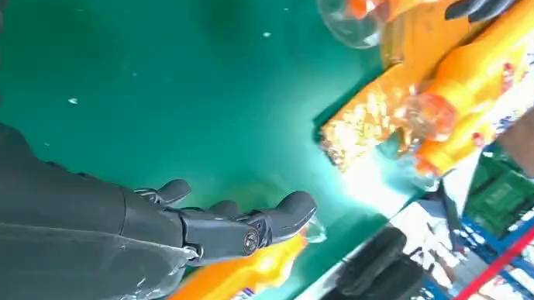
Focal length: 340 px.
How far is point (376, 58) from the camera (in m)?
0.370
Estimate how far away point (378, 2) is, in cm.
23.7
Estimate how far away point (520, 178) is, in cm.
227.2
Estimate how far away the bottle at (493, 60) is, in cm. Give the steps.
Real size ≈ 7.2 cm
Edges: (476, 38), (513, 85)
Size in the image = √((513 - 476)² + (85 - 38)²) = 60 px
Depth = focal length × real size / size in the image = 340 × 7.2 / 60 = 40.8 cm
